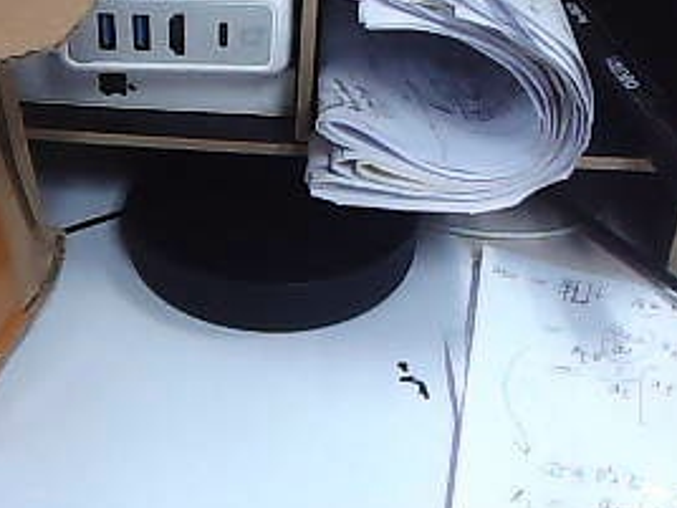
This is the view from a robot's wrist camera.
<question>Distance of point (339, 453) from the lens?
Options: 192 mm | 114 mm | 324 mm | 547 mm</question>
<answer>324 mm</answer>
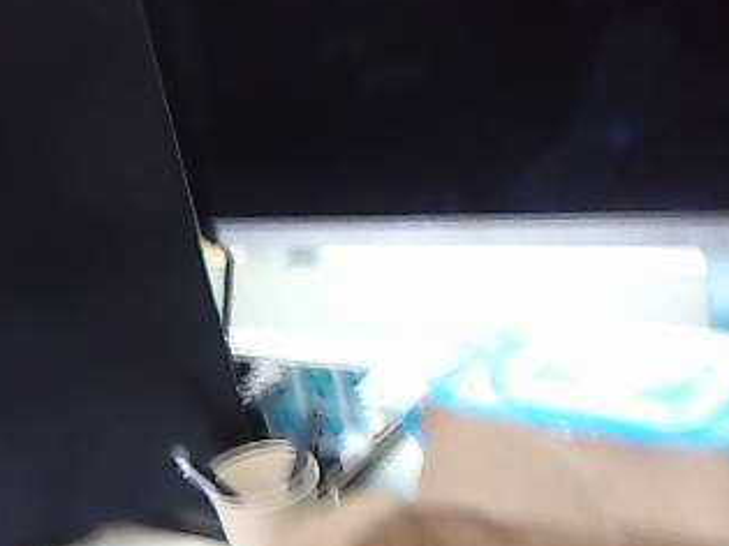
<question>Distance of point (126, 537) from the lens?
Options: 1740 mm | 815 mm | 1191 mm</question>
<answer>815 mm</answer>
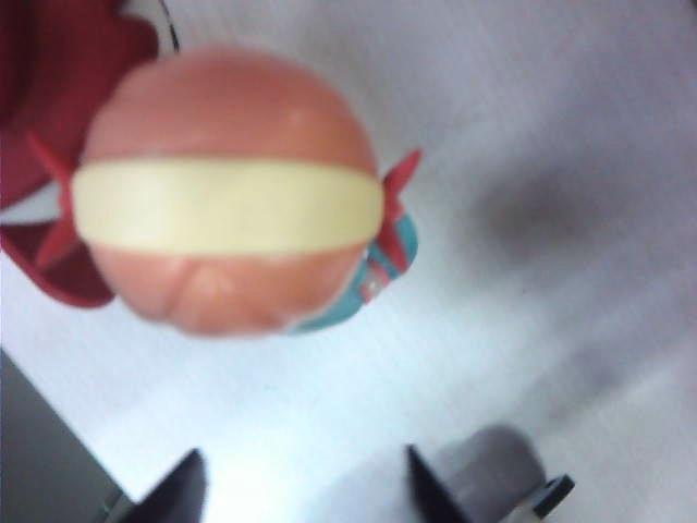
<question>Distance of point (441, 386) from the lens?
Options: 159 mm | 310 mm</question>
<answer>159 mm</answer>
